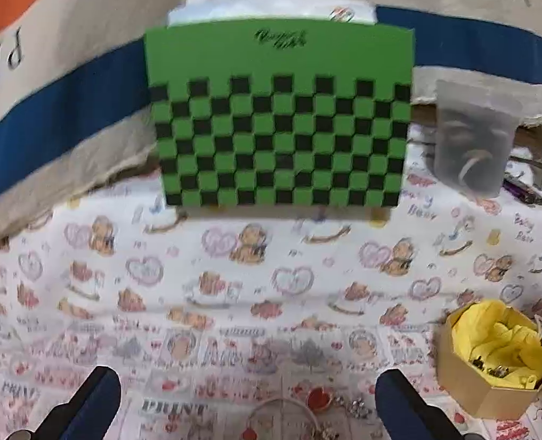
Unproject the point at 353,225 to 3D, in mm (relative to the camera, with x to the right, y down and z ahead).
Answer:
(68, 3, 264)

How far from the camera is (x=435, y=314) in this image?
1.012 feet

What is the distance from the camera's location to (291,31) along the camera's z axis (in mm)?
181

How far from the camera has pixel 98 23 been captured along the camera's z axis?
0.653 ft

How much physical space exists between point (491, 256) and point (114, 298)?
385 mm

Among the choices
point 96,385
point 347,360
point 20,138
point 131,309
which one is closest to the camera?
point 96,385

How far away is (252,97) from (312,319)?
21.7 centimetres

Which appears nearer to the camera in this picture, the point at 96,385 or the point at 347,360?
the point at 96,385

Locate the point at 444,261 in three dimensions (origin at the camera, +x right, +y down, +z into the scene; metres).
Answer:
(0.168, 0.033, 0.282)

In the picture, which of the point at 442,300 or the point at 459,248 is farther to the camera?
the point at 442,300

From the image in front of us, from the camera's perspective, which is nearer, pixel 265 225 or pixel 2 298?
pixel 265 225

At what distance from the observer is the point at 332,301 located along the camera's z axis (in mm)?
296

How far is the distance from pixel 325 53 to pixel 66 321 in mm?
360

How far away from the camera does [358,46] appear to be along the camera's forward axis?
0.18 metres

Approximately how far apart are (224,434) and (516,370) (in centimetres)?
26.2

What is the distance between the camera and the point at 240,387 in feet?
0.79

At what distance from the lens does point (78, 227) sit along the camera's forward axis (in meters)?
0.26

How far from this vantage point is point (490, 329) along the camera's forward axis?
0.27 meters

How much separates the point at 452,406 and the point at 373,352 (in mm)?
94

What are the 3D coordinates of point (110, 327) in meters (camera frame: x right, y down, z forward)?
(-0.171, 0.110, 0.304)

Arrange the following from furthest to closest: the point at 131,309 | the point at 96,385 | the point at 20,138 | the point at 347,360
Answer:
the point at 131,309 > the point at 347,360 > the point at 20,138 > the point at 96,385

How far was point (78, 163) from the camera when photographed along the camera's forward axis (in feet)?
0.82

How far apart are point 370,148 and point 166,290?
0.21 metres
